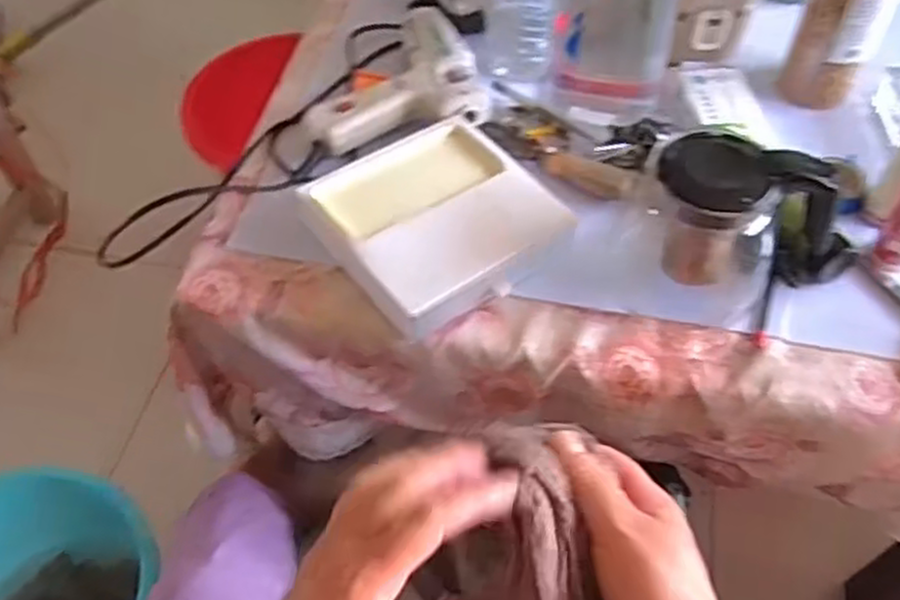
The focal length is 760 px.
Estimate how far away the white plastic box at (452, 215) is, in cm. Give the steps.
Edge pixels: (351, 279), (506, 153)
Actual size ≈ 15.8 cm
Size in pixels = √((506 − 351)² + (279 − 153)²) = 200 px
Depth = focal length × actual size ÷ size in pixels = 760 × 15.8 ÷ 200 = 60.0 cm
